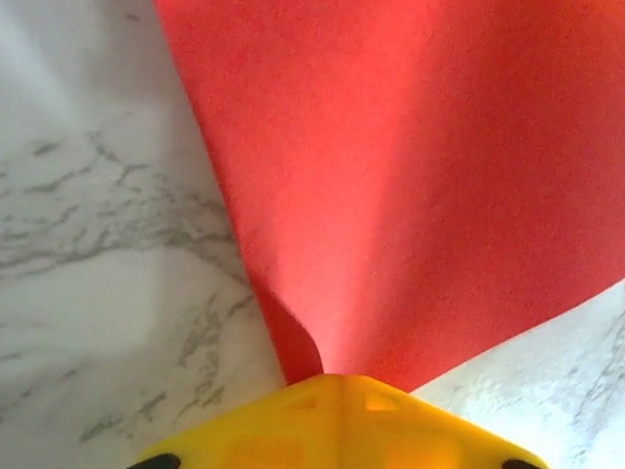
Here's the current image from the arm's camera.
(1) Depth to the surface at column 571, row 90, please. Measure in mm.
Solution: about 98 mm
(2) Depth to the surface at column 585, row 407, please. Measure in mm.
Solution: about 130 mm
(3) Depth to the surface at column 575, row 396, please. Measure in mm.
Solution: about 127 mm
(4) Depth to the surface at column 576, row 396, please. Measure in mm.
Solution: about 127 mm
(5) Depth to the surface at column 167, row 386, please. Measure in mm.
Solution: about 77 mm
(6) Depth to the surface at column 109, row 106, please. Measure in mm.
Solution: about 65 mm
